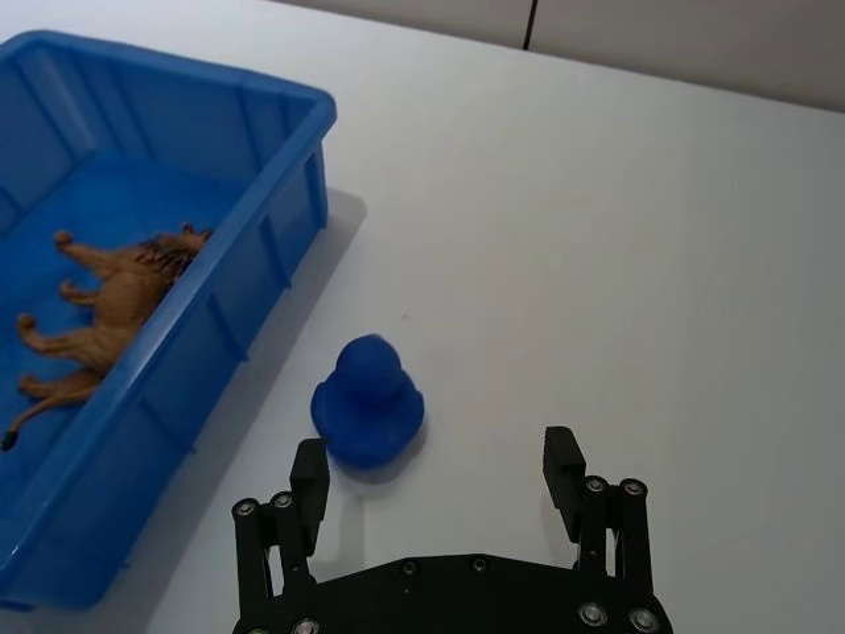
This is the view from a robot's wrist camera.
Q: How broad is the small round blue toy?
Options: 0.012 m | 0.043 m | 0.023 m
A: 0.043 m
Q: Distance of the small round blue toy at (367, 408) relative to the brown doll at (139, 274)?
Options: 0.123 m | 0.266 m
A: 0.123 m
